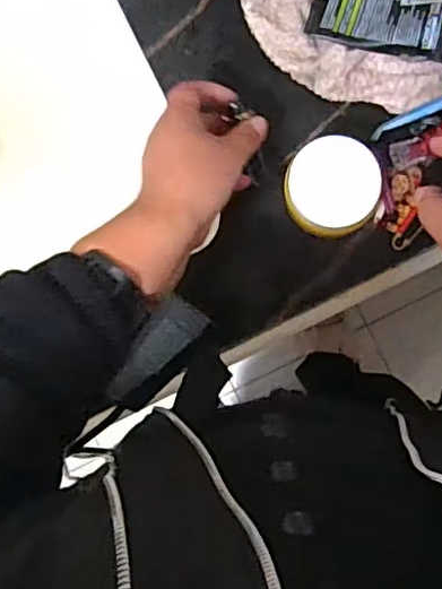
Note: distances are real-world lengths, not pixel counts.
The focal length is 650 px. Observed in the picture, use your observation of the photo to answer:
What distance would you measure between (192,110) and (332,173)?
113 millimetres

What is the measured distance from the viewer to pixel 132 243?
0.390m

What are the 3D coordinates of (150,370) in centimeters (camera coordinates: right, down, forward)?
(-3.8, 4.2, 37.4)

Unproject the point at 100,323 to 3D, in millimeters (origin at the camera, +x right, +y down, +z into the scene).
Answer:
(-65, 15, 368)

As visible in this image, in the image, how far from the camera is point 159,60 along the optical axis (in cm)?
54.4

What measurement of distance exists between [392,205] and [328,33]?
0.469 feet

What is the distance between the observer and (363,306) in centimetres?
125.5

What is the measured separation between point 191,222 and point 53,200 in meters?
0.372

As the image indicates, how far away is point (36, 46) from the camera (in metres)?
0.682

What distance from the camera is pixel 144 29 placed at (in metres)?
0.545

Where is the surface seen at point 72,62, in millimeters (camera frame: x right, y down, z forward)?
(-156, -248, 700)

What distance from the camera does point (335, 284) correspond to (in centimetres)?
53.6

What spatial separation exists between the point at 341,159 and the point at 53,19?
0.376m

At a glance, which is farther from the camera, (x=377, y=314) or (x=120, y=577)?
(x=377, y=314)

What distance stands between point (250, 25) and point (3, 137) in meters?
0.324

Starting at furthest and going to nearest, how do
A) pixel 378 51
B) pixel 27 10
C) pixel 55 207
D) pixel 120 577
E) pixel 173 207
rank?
pixel 55 207 → pixel 27 10 → pixel 378 51 → pixel 173 207 → pixel 120 577

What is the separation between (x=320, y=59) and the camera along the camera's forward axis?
0.488m

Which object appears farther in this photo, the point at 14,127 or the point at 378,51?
the point at 14,127

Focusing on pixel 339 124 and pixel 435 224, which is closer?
pixel 435 224

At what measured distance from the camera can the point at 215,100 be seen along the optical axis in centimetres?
48.6

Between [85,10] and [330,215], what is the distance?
1.222 ft

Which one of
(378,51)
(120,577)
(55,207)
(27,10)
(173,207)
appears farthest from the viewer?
(55,207)

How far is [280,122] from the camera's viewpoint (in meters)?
0.538
